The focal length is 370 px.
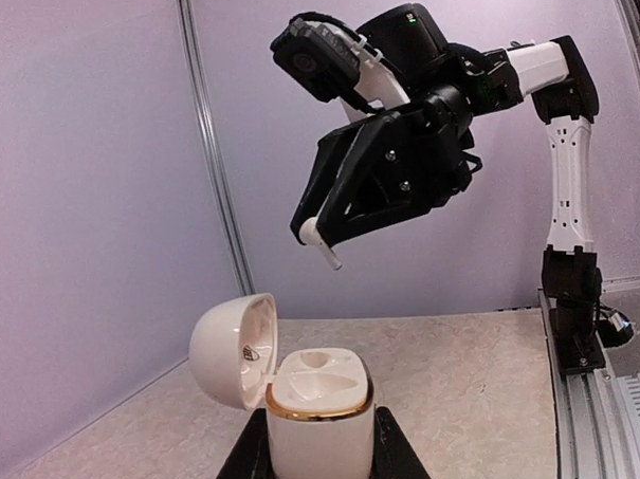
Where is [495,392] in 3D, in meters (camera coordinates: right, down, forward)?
(0.234, 0.203, 0.431)

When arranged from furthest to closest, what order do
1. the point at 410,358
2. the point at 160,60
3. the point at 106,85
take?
the point at 160,60 > the point at 106,85 > the point at 410,358

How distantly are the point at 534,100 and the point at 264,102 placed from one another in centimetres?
61.8

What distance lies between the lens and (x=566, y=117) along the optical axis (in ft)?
1.383

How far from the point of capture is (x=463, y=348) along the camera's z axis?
0.570 meters

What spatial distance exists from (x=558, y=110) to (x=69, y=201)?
2.733ft

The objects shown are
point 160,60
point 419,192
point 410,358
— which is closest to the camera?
point 419,192

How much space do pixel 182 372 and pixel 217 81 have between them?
0.725 m

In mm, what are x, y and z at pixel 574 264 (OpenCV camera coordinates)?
(345, 34, 425)

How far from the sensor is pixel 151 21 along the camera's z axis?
790 millimetres

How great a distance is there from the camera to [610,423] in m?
0.291

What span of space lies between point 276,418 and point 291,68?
199mm

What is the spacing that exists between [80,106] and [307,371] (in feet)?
2.608

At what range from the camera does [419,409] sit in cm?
44.8

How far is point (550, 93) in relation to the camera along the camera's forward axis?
420 millimetres

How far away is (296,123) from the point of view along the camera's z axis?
84.2cm

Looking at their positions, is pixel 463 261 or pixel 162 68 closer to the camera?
pixel 463 261

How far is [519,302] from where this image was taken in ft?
2.344

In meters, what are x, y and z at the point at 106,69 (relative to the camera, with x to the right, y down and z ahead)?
(-0.473, -0.378, 0.675)

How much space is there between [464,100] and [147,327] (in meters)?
0.734

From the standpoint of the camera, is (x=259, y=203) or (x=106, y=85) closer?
(x=106, y=85)

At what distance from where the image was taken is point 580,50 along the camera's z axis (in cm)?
53.1

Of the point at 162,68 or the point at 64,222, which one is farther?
the point at 162,68
